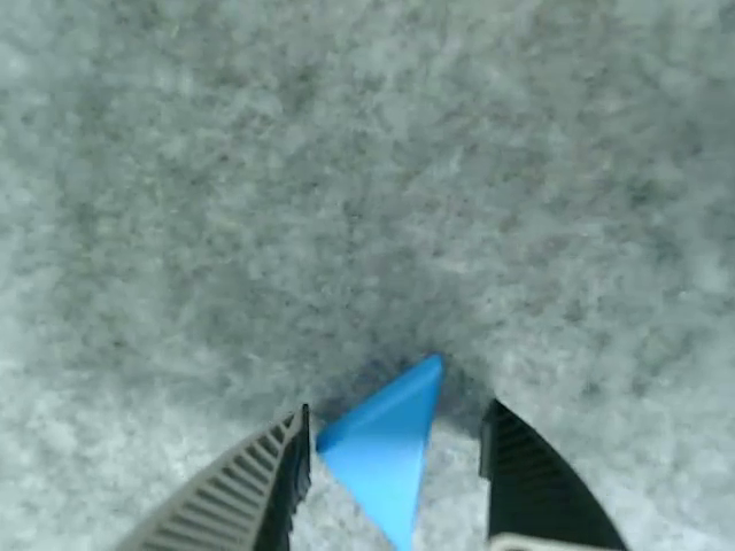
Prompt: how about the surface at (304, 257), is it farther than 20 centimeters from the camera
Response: No

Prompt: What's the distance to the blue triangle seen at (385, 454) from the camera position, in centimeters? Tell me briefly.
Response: 11.2 centimeters or so.

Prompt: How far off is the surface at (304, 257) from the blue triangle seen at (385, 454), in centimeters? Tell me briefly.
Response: Around 4.6 centimeters, point to point.

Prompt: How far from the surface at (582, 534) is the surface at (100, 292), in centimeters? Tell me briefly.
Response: They're about 10.3 centimeters apart.

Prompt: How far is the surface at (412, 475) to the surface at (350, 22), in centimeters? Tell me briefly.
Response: Roughly 9.2 centimeters.

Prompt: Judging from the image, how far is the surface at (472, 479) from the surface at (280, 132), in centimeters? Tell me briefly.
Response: It comes to 9.4 centimeters.

